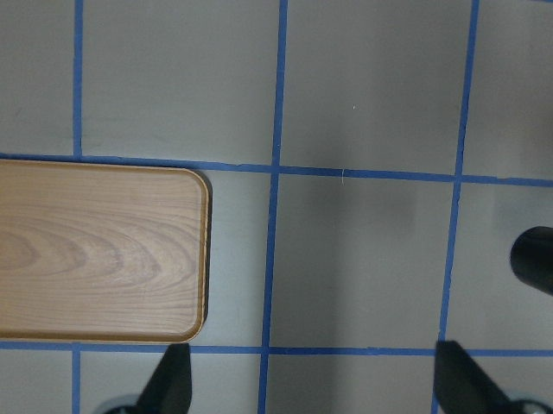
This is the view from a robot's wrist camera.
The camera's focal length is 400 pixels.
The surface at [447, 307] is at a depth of 547 mm.
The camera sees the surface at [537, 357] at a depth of 565 mm.
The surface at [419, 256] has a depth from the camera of 536 mm.
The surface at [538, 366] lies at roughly 567 mm from the camera.
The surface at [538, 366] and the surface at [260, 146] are 502 mm apart.
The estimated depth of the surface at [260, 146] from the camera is 506 mm.
